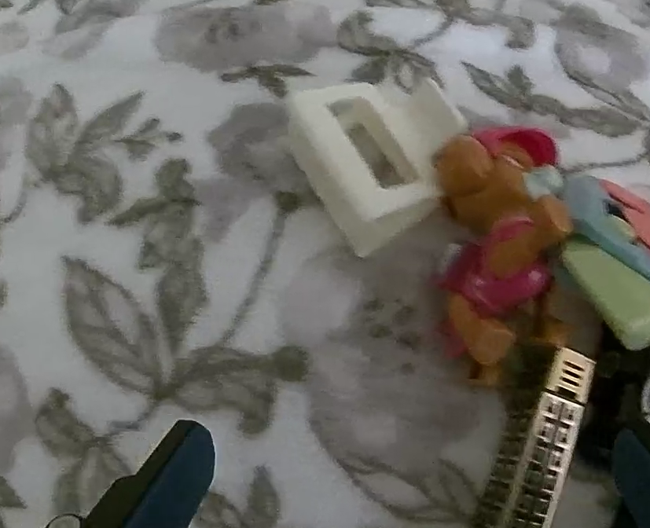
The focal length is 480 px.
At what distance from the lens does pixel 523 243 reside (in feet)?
0.396

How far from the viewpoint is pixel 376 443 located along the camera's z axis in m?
0.141

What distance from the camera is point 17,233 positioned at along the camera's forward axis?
0.164 metres

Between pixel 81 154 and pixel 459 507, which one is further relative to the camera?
pixel 81 154

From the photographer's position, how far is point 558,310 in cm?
12.7

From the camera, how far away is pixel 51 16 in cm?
21.1

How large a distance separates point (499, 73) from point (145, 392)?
0.623 feet

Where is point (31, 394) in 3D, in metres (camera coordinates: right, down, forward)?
(-0.106, 0.043, 0.144)

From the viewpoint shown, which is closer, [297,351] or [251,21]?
[297,351]

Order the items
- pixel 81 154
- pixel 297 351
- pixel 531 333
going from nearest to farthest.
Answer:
pixel 531 333 < pixel 297 351 < pixel 81 154

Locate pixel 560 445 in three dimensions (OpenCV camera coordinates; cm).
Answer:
(6.7, 5.3, 12.1)

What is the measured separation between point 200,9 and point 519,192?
158 millimetres

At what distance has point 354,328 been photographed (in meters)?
0.154

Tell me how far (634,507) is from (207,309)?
0.135 m

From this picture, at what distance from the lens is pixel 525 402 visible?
0.444 feet

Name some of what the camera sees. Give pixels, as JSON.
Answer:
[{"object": "gold-and-black patterned bracelet", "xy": [530, 480]}]

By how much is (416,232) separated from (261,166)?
0.201ft

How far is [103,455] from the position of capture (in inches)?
5.43
